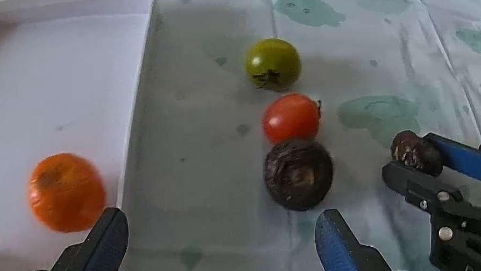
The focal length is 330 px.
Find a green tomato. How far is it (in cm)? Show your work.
Position in the image: (273, 65)
Edges: (245, 64), (301, 64)
Size in pixels = 301 - 245 = 56 px
Actual size ≈ 3.6 cm
Depth = focal length · actual size / size in pixels = 330 · 3.6 / 56 = 21.2 cm
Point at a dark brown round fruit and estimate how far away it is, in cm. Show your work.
Position in the image: (297, 168)
Edges: (298, 138), (298, 210)
Size in pixels = 210 - 138 = 72 px
Actual size ≈ 3.8 cm
Depth = focal length · actual size / size in pixels = 330 · 3.8 / 72 = 17.4 cm
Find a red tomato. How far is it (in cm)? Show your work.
Position in the image: (291, 117)
Edges: (262, 121), (319, 113)
Size in pixels = √((319 - 262)² + (121 - 113)²) = 58 px
Actual size ≈ 3.4 cm
Depth = focal length · actual size / size in pixels = 330 · 3.4 / 58 = 19.3 cm
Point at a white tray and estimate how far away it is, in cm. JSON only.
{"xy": [25, 80], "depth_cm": 22.3}
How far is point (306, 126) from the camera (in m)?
0.182
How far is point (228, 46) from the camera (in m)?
0.246
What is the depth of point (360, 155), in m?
0.199
